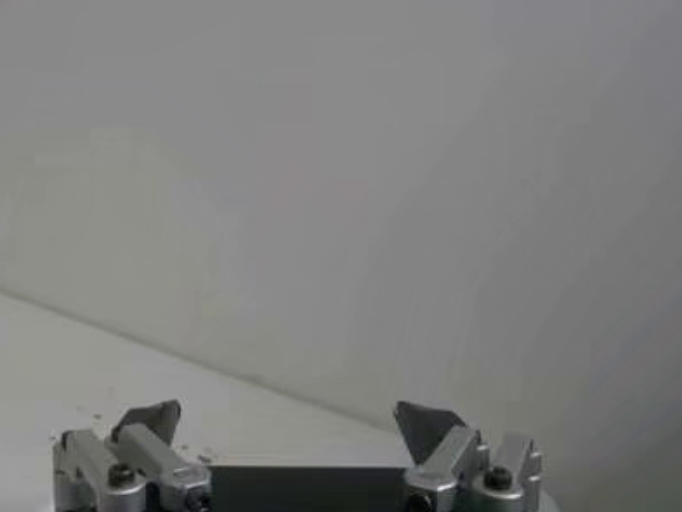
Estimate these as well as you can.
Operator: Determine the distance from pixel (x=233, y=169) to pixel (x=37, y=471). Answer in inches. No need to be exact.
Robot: about 12 in
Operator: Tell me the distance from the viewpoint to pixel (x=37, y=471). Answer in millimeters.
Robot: about 310 mm
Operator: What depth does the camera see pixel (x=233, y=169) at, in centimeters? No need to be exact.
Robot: about 50 cm
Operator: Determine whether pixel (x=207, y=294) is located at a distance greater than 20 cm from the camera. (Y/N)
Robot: Y
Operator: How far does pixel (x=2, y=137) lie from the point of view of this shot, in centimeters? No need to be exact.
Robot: about 52 cm
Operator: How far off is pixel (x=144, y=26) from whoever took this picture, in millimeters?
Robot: about 501 mm
